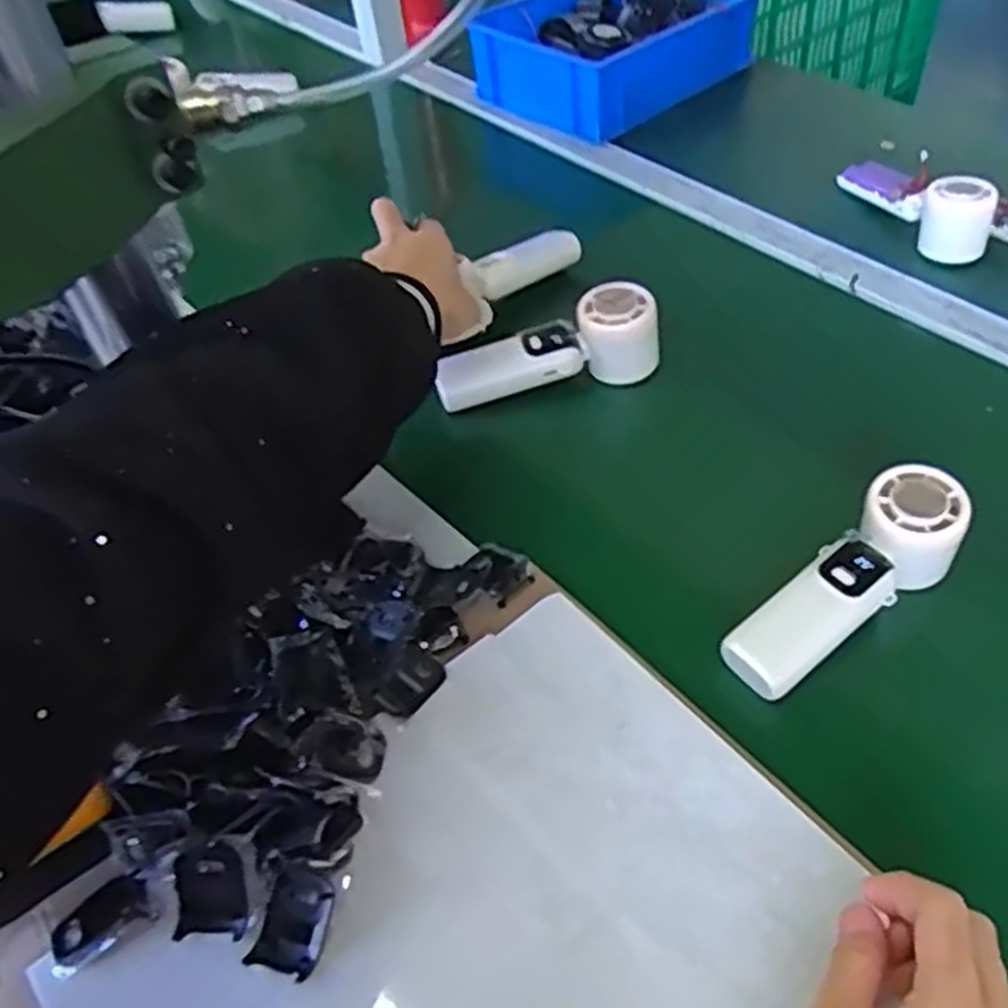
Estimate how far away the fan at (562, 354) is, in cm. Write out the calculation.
Opposite edges: (438, 362), (659, 327)
Physical size ≈ 16.6 cm
Apparent size = √((659 - 438)² + (362 - 327)²) = 224 px
Focal length ≈ 880 px
Depth = focal length × physical size / apparent size = 880 × 16.6 / 224 = 65.2 cm
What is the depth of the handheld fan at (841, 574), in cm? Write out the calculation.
Opposite edges: (956, 478), (755, 694)
Physical size ≈ 16.7 cm
Apparent size = √((956 - 755)² + (694 - 478)²) = 295 px
Depth = focal length × physical size / apparent size = 880 × 16.7 / 295 = 49.8 cm
